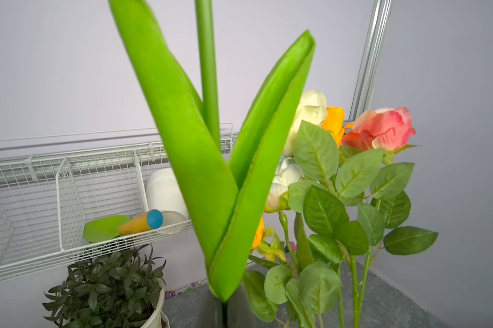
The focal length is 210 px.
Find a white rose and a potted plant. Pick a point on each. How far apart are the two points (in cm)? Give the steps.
White rose: pixel (311, 110), depth ≈ 21.8 cm
Potted plant: pixel (105, 306), depth ≈ 35.8 cm
Gap in the image plane ≈ 39.1 cm
Depth gap = 35.8 − 21.8 = 14.0 cm
Total distance = √(gap in the image plane² + depth gap²) = √(39.1² + 14.0²) = 41.5 cm
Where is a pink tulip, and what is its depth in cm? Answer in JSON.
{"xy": [383, 129], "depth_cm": 26.6}
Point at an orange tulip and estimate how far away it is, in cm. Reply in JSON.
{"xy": [333, 123], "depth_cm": 27.2}
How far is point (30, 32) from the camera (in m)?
0.33
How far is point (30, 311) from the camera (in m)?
0.46
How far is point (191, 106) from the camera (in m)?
0.07
